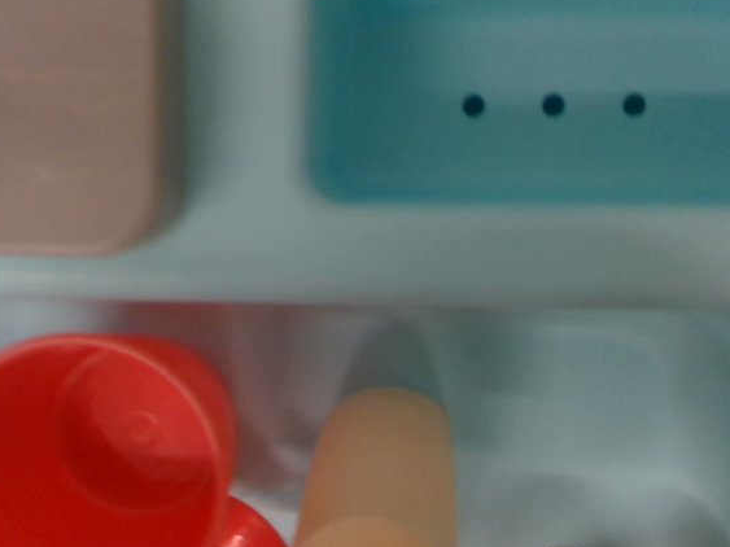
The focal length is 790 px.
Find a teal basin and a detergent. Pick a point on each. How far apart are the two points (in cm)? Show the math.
Teal basin: pixel (532, 175), depth: about 16.5 cm
Detergent: pixel (377, 480), depth: about 13.3 cm
Gap in the image plane: about 6.5 cm
Depth gap = 16.5 - 13.3 = 3.2 cm
Distance = sqrt(gap in the image plane^2 + depth gap^2) = sqrt(6.5^2 + 3.2^2) = 7.2 cm
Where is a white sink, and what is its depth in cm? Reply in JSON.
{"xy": [595, 410], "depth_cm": 18.9}
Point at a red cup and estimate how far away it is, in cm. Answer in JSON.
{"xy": [77, 460], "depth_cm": 19.0}
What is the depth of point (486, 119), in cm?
16.5
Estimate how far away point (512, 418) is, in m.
0.19
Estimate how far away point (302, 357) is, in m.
0.19
